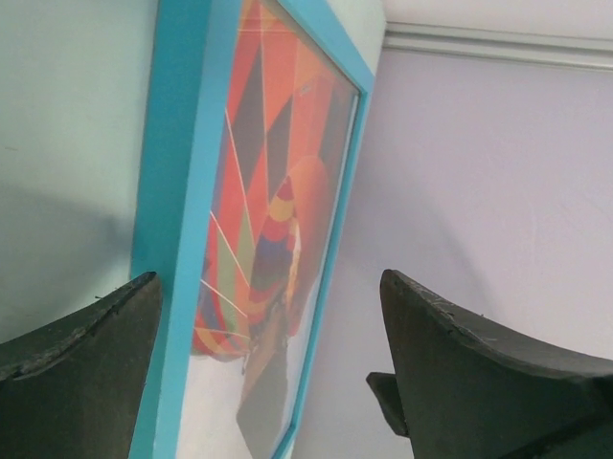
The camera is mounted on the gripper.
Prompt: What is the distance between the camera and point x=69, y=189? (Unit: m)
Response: Around 0.108 m.

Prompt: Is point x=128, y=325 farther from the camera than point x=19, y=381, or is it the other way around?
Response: Point x=128, y=325.

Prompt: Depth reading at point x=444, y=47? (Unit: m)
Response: Around 0.567 m.

